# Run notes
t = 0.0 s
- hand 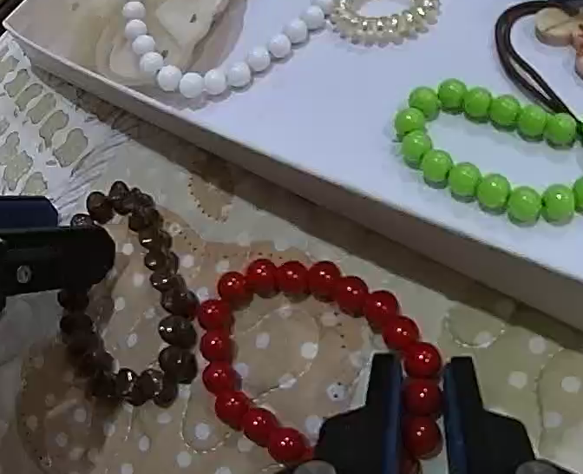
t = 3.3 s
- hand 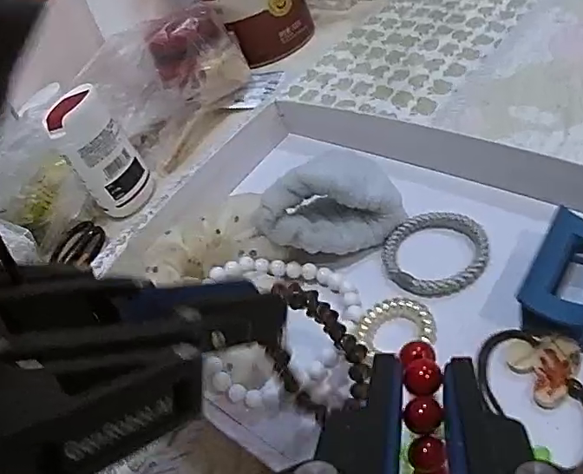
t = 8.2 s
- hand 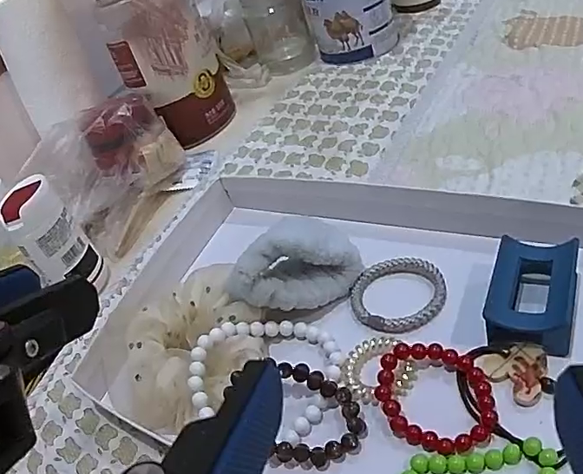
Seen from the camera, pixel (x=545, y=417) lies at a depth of 0.237 meters.
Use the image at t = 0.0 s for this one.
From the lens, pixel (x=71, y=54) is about 0.224 meters away.
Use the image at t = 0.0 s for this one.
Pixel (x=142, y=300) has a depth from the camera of 0.168 meters.
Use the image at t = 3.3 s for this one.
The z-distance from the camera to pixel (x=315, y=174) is 0.289 meters.
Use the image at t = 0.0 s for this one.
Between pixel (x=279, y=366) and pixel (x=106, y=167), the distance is 0.113 meters.
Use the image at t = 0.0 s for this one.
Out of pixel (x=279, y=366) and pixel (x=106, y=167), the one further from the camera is pixel (x=106, y=167).
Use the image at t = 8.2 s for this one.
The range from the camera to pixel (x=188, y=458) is 0.092 meters.
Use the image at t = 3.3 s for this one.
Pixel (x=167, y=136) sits 0.483 meters from the camera.
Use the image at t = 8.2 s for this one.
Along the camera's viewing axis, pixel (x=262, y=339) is 0.328 meters out.
